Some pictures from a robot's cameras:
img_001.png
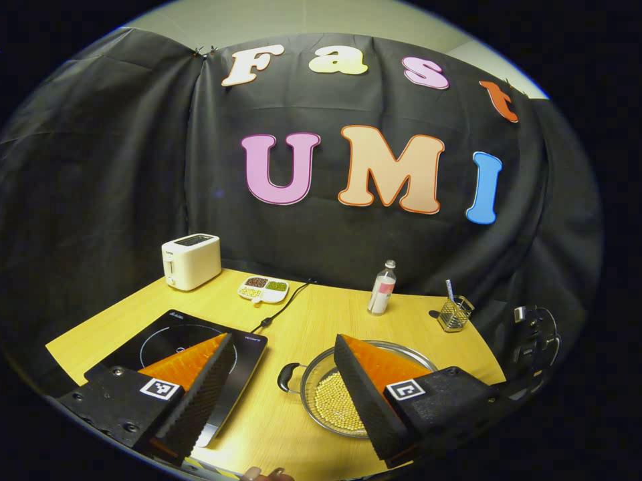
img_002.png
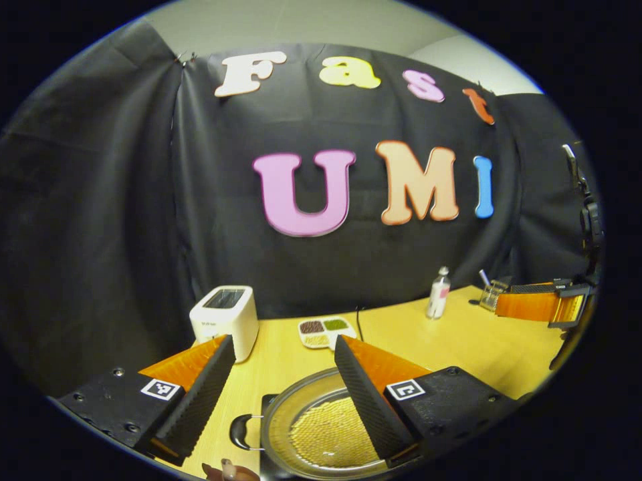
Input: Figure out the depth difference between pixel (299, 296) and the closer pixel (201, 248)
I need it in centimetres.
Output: 10.2
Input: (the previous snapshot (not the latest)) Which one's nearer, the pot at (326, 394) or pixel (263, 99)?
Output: pot at (326, 394)
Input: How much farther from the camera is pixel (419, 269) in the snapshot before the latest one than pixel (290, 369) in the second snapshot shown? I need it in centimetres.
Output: 31.6
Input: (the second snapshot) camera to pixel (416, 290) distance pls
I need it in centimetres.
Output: 74.2
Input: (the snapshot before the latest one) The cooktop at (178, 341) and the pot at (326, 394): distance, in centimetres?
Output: 29.8
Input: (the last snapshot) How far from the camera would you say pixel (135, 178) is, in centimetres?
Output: 39.5
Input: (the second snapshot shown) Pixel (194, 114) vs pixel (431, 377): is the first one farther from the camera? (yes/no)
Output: Yes.
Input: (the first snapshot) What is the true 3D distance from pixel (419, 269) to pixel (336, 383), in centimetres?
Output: 55.5
